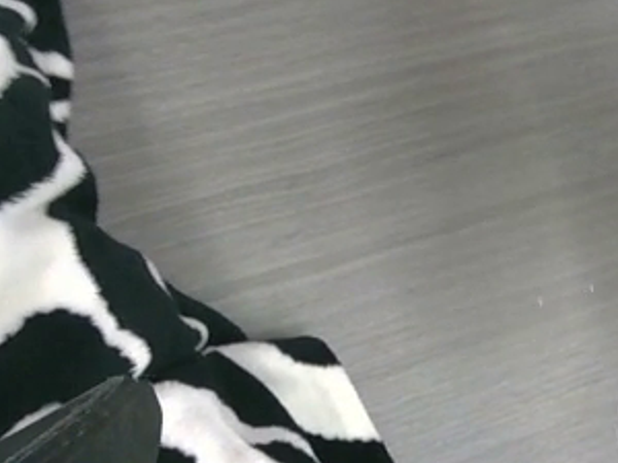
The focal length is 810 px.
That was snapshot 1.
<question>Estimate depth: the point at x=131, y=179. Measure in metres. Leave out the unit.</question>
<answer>0.425</answer>
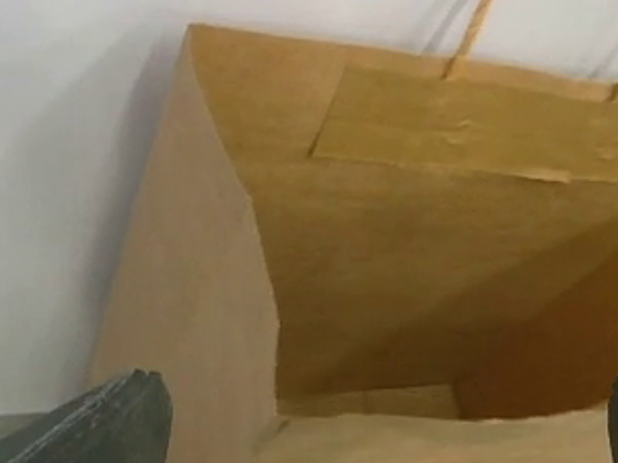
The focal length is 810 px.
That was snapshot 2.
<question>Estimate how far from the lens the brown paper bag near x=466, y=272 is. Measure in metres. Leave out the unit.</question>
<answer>0.398</answer>
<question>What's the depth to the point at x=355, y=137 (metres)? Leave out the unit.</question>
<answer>0.291</answer>
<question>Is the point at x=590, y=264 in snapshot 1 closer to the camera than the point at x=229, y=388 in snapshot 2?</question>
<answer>no</answer>
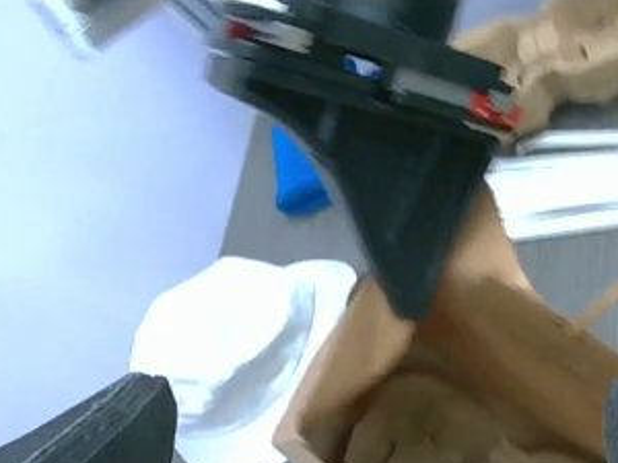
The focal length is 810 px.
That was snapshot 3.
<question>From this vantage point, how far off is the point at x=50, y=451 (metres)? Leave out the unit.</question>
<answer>0.106</answer>
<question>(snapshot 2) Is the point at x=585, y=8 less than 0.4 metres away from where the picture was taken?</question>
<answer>yes</answer>
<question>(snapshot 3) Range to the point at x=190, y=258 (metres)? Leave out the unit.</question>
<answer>0.960</answer>
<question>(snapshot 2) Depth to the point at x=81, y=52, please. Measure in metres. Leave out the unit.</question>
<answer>0.261</answer>
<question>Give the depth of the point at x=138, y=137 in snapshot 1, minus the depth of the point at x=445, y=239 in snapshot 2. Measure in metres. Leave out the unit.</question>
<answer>0.062</answer>
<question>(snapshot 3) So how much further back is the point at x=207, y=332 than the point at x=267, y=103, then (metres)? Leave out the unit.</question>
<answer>0.488</answer>
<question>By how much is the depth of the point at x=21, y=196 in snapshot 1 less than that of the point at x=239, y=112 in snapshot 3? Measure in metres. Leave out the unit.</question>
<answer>0.774</answer>
